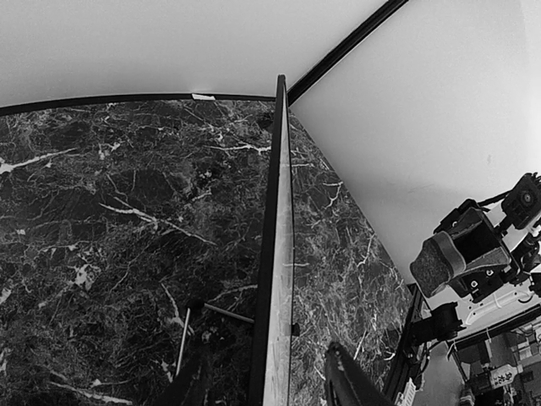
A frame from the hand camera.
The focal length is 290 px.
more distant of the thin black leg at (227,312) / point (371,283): Point (371,283)
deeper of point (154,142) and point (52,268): Point (154,142)
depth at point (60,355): 0.204 m
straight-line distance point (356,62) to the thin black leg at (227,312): 0.768 m
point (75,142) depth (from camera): 0.328 m
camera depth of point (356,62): 0.765 m
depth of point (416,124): 0.719 m
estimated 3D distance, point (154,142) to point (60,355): 0.327 m
